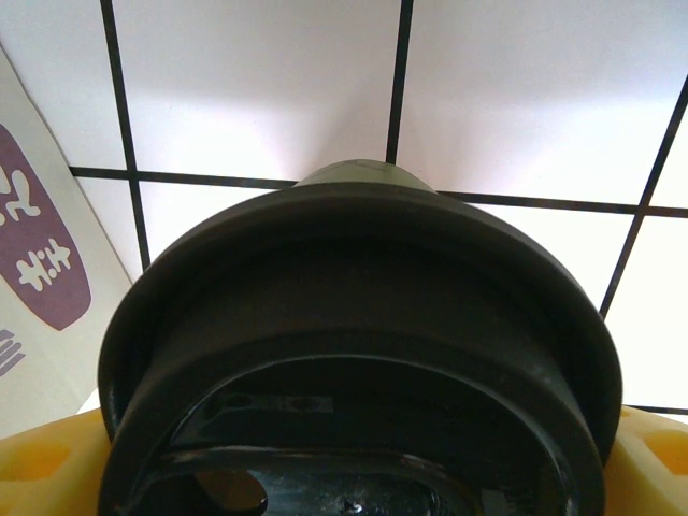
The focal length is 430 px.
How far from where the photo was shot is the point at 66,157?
16.3 centimetres

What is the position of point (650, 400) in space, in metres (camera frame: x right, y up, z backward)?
(0.150, -0.067, -0.205)

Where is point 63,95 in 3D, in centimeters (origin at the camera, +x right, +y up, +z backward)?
(-10.2, 6.1, -15.3)

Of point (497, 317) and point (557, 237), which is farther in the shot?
point (557, 237)

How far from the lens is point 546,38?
0.14 m

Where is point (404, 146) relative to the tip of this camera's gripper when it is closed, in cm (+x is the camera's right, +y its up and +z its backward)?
(2.1, 7.7, -6.4)

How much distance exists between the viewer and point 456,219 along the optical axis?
0.06 meters

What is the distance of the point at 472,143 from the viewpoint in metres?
0.16

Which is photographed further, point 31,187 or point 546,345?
point 31,187

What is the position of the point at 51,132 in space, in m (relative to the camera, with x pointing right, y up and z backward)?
(-0.111, 0.049, -0.159)

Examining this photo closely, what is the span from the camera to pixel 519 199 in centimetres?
16.4

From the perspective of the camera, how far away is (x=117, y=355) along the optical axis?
7.2 centimetres

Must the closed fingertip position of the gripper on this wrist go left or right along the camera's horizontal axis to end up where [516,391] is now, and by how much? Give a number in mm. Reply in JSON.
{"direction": "right", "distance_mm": 21}

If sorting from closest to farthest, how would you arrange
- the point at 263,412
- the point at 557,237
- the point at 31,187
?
the point at 263,412, the point at 31,187, the point at 557,237

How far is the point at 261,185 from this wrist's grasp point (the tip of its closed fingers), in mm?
102

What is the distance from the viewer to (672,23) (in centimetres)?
13.7

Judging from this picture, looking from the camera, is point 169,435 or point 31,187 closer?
point 169,435

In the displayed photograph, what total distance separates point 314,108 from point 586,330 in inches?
4.66

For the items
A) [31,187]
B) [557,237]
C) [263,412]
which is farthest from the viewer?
[557,237]

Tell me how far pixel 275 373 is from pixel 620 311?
7.11 inches

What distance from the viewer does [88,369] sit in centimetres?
15.3

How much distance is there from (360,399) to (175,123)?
135mm

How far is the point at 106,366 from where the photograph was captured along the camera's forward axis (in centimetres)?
7.3

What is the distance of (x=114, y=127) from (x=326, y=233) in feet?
0.43

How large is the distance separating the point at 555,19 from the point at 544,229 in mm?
74

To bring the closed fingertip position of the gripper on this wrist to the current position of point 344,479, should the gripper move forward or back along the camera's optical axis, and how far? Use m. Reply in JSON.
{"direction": "back", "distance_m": 0.021}

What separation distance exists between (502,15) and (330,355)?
136 millimetres
